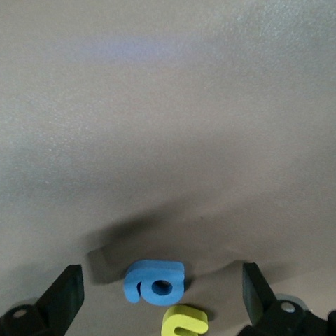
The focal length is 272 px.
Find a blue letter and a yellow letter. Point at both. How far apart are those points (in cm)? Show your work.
Blue letter: at (155, 282), depth ≈ 15.0 cm
Yellow letter: at (184, 321), depth ≈ 15.0 cm
Offset across the image ≈ 2.7 cm
Depth offset = 15.0 - 15.0 = 0.0 cm
Total distance = sqrt(offset across the image^2 + depth offset^2) = sqrt(2.7^2 + 0.0^2) = 2.7 cm
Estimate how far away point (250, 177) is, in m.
0.14
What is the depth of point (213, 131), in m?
0.13
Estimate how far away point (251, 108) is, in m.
0.13
